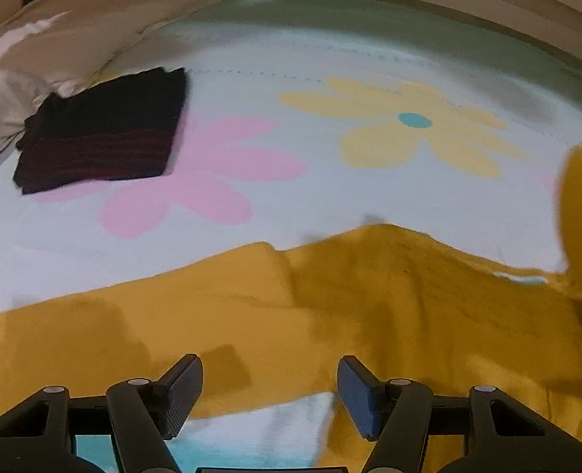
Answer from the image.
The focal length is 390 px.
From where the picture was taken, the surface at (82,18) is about 54.6 cm away.
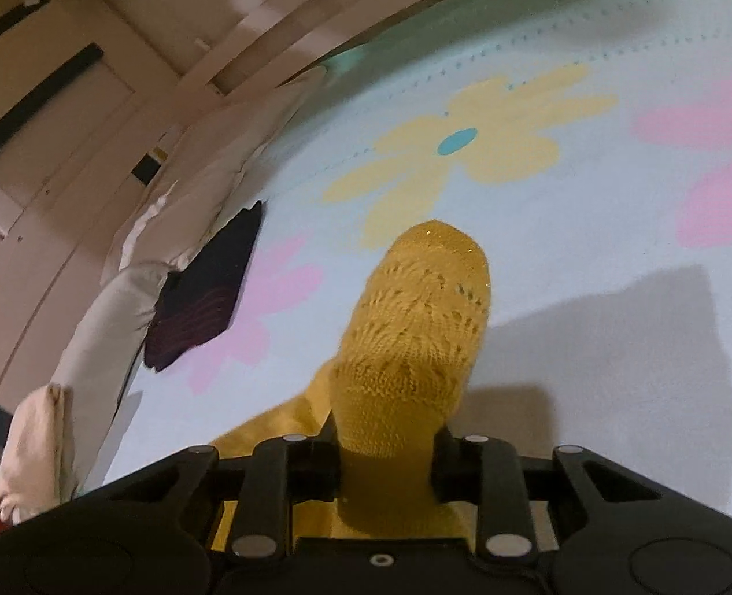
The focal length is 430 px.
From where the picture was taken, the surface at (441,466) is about 9.3 cm away.
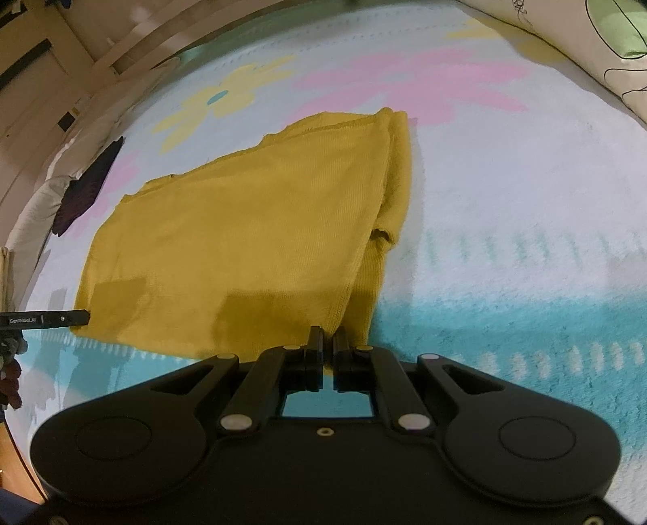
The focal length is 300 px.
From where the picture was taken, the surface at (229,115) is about 38.7 cm away.
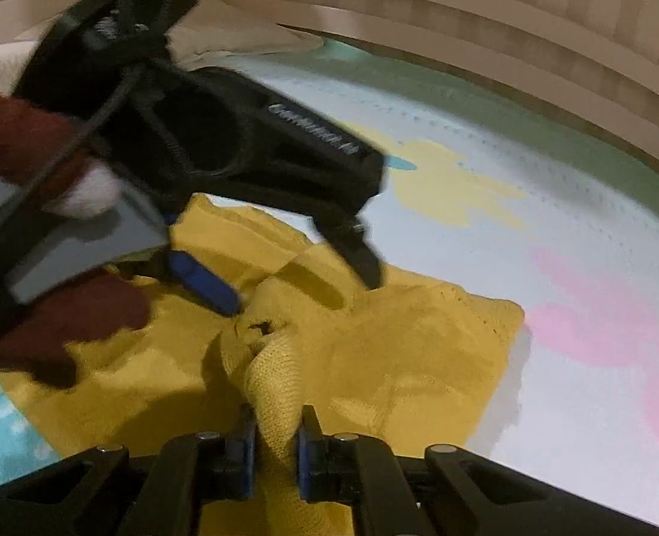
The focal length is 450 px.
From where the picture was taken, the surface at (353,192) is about 18.6 cm away.
